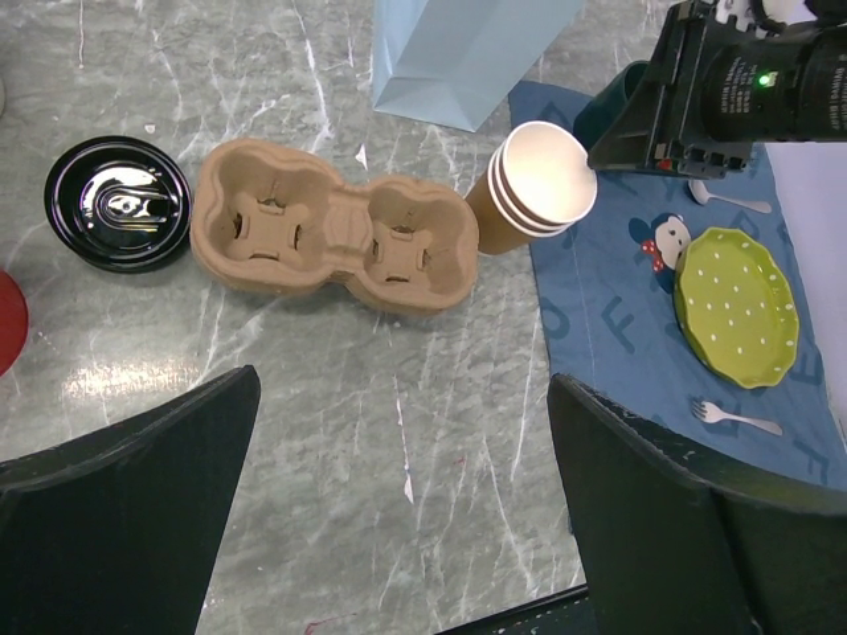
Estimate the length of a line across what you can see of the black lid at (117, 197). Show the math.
Physical size ≈ 9.4 cm
Endpoints: (117, 136), (117, 271)
Apparent size = 271 - 136 = 135 px
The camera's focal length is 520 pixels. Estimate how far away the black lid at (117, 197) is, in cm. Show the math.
Depth = focal length · physical size / apparent size = 520 · 9.4 / 135 = 36.2 cm
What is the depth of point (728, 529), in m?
0.06
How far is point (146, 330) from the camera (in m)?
0.38
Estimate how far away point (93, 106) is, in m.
0.40
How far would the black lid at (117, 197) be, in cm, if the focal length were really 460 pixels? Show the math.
Depth = focal length · physical size / apparent size = 460 · 9.4 / 135 = 32.0 cm
